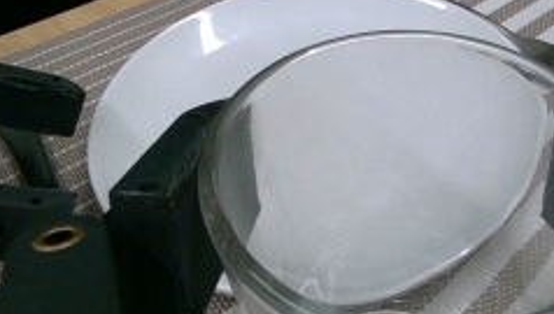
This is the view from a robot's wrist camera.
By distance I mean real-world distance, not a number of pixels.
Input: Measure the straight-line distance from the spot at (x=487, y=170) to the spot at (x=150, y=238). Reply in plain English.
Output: 0.075 m or so.
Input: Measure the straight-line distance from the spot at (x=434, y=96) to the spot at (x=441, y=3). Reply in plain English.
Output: 0.180 m or so.
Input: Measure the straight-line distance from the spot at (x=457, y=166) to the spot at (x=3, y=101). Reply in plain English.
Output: 0.160 m or so.
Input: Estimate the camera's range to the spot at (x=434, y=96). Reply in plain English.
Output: Looks like 0.110 m.
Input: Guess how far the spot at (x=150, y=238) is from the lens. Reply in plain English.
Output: Somewhere near 0.075 m.
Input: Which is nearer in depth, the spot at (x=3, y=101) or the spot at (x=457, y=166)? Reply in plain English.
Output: The spot at (x=457, y=166).
